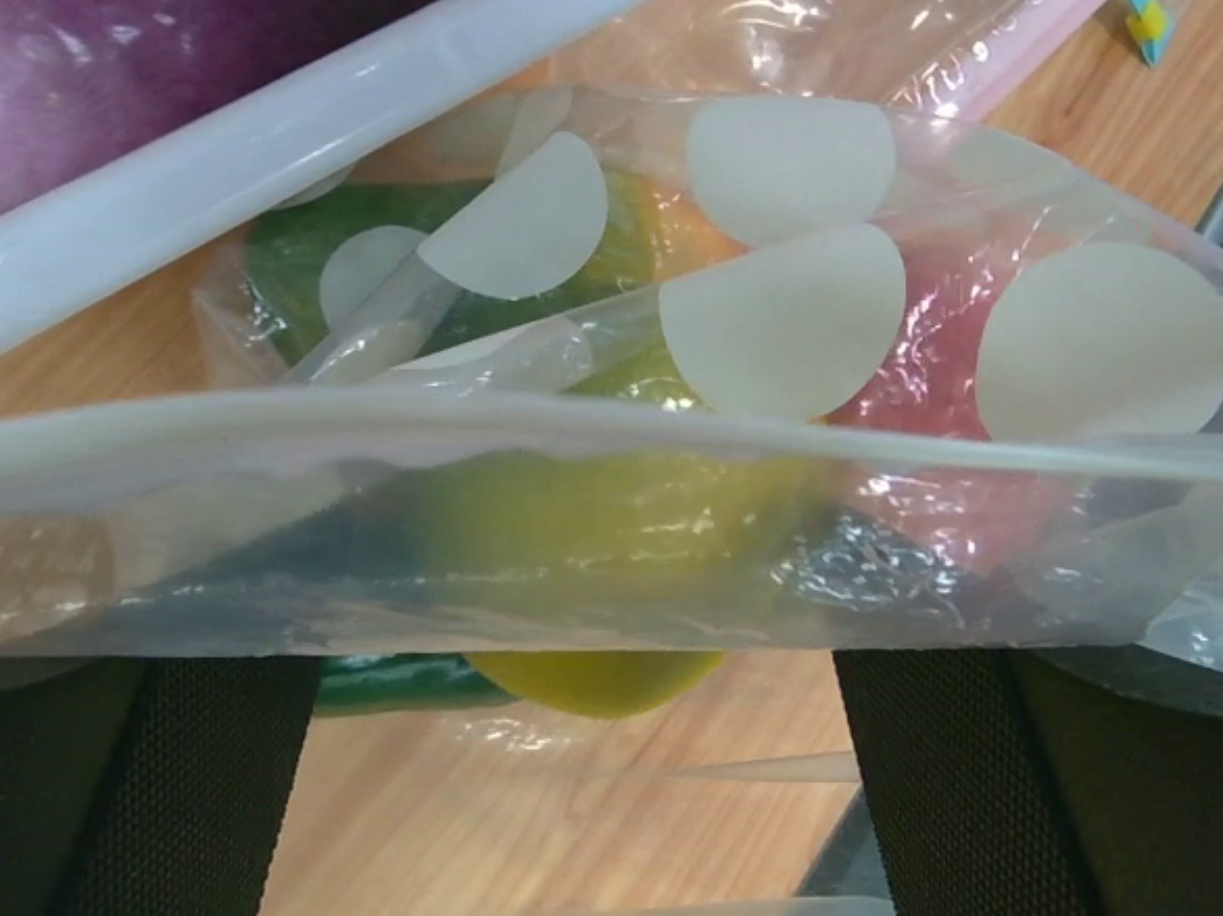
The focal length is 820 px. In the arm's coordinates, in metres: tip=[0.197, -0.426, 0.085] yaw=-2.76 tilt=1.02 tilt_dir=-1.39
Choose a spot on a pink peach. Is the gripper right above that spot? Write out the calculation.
Pink peach: pixel (927, 384)
Spot straight below the gripper: (579, 533)
Error right in the picture ≈ 0.024 m
Error up in the picture ≈ 0.019 m
Picture right, in the arm's axes = (cos(yaw), sin(yaw)) = (cos(-2.76), sin(-2.76)) = (-0.928, -0.372)
Picture up, in the arm's axes = (-sin(yaw), cos(yaw)) = (0.372, -0.928)
Move = error right × picture right + error up × picture up = 0.024 × (-0.928, -0.372) + 0.019 × (0.372, -0.928) = (-0.015, -0.027) m
New position = tip + move = (0.197, -0.426) + (-0.015, -0.027) = (0.182, -0.453) m
Length of the move = √((-0.015)² + (-0.027)²) = 0.031 m
Lined up (within 0.02 m)? 0.031 ≥ 0.02, so no
